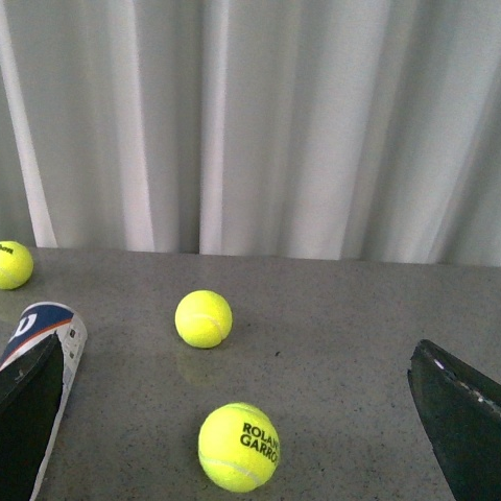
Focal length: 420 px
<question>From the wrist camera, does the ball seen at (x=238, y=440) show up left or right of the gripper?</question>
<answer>Right.</answer>
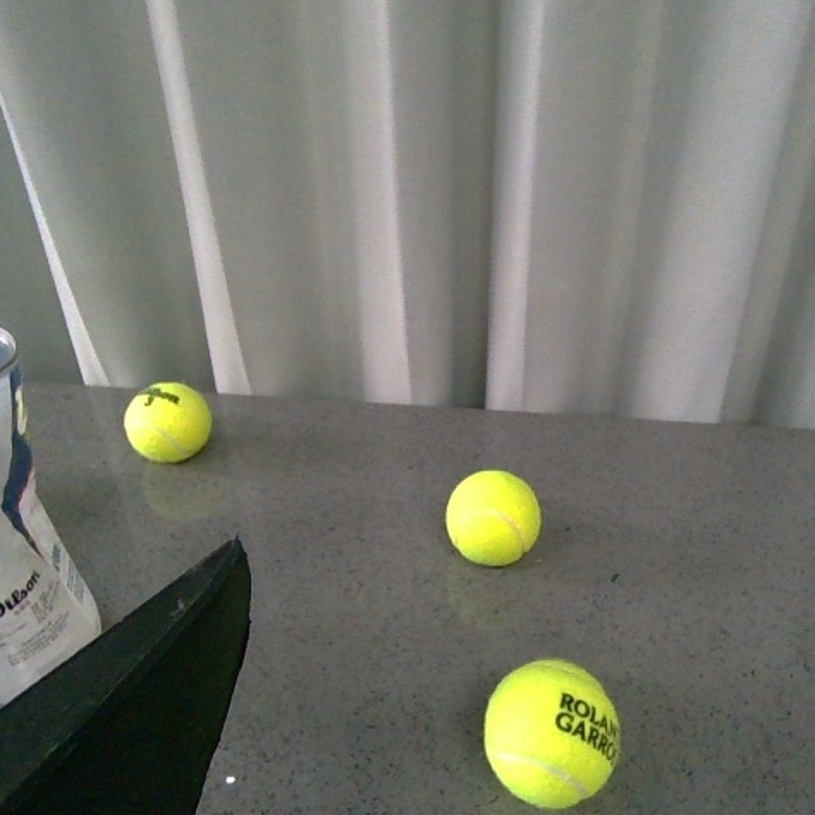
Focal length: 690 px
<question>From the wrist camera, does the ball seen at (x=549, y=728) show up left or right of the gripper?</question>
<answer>Right.</answer>
